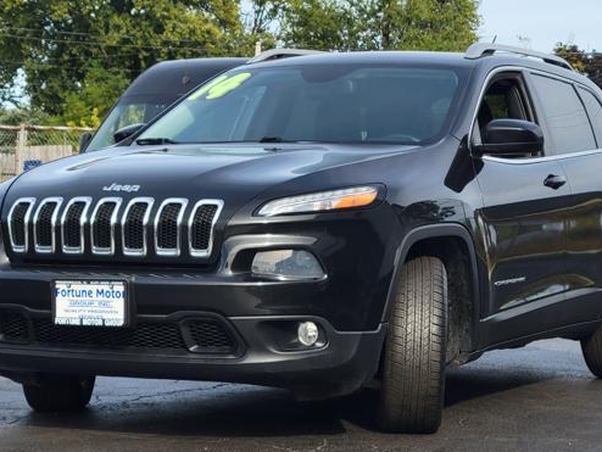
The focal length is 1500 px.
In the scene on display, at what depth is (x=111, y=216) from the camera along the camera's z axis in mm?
5975

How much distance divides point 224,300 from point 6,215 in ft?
3.75

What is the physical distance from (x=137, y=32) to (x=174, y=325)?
6256cm

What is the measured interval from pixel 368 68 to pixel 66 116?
59.0 metres

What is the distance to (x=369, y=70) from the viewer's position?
7.50 meters

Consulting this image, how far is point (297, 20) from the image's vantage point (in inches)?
2859

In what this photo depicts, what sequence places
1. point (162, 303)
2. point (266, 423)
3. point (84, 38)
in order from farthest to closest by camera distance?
point (84, 38), point (266, 423), point (162, 303)

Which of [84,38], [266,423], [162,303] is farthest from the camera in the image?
[84,38]

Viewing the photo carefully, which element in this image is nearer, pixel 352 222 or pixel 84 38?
pixel 352 222

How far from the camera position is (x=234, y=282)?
5.78m

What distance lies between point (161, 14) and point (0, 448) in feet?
202

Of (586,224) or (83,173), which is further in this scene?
(586,224)

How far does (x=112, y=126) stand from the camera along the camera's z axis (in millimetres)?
16832

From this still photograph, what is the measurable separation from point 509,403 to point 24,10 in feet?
209

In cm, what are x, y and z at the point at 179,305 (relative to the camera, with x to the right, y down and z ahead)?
(-47, 31, 580)

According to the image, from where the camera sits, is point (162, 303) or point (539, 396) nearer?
point (162, 303)

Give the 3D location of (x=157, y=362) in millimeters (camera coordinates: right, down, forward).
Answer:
(-565, 539, 5927)

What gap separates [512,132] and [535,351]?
380 cm

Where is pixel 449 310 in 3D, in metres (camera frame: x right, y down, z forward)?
(0.68, 0.39, 6.89)

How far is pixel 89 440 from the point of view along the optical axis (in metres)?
6.41

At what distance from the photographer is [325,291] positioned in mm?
5871

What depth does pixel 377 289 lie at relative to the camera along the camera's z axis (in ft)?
19.7

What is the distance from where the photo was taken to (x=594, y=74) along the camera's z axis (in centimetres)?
7590
